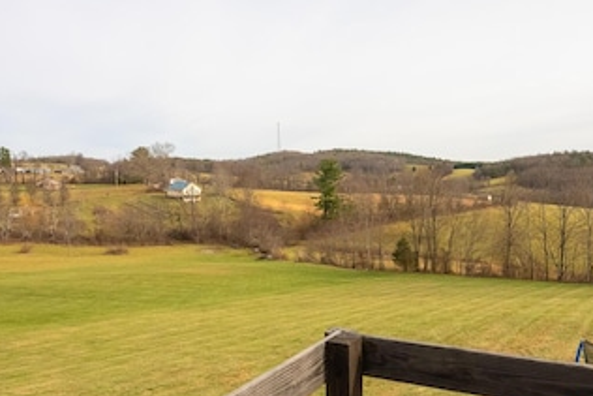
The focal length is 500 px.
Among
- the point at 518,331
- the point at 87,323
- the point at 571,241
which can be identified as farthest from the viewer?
the point at 571,241

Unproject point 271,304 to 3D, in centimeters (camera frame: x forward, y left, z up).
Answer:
(2429, 103, -515)

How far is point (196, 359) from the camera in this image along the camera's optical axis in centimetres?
1253

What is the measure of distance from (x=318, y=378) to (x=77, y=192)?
78.2 metres

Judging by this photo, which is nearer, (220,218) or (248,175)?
(220,218)

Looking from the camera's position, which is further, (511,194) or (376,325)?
(511,194)

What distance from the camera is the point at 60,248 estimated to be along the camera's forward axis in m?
55.9

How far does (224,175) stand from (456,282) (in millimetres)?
44998

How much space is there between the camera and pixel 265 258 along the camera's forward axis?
48.3m

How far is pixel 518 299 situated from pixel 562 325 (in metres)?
7.43

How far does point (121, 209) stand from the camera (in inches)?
2531

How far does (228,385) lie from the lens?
9.72 m

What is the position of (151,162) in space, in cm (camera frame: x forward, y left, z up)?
(8345, 2166, 524)

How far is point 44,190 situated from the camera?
69.9 m

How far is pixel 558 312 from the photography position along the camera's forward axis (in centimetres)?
1857

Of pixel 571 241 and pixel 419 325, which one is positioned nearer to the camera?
pixel 419 325

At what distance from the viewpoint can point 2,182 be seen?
70.6 metres

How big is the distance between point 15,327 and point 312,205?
4554 centimetres

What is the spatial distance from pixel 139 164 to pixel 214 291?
57803 millimetres

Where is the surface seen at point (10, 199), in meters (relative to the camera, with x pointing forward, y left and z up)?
(66.43, 33.00, -0.50)

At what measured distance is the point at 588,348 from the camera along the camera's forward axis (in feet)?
15.1

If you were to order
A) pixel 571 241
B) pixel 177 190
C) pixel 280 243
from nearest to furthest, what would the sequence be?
pixel 571 241, pixel 280 243, pixel 177 190

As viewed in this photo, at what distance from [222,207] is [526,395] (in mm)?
61955
